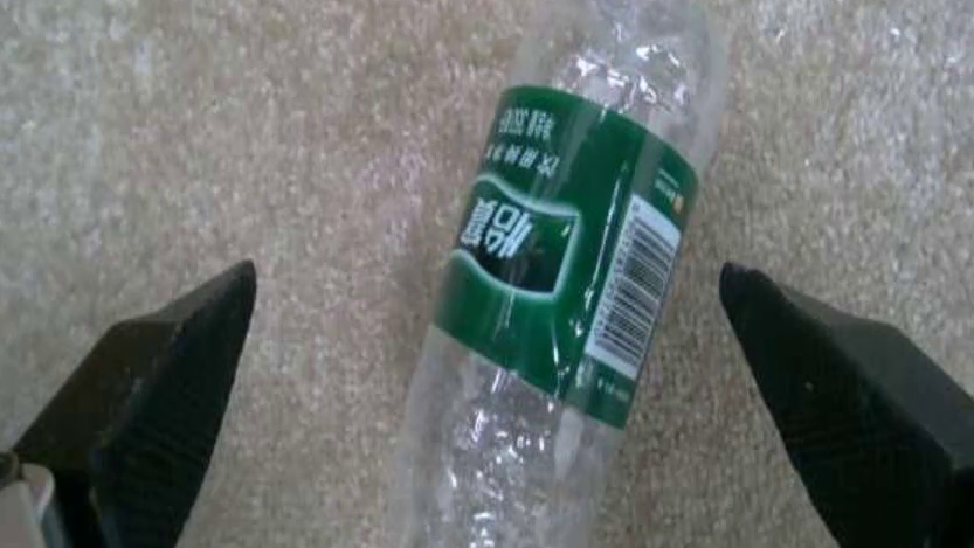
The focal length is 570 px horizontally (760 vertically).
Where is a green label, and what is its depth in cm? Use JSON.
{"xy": [580, 198], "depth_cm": 14.1}
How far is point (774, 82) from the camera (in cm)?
19.4
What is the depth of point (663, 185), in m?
0.143
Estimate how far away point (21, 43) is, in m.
0.225
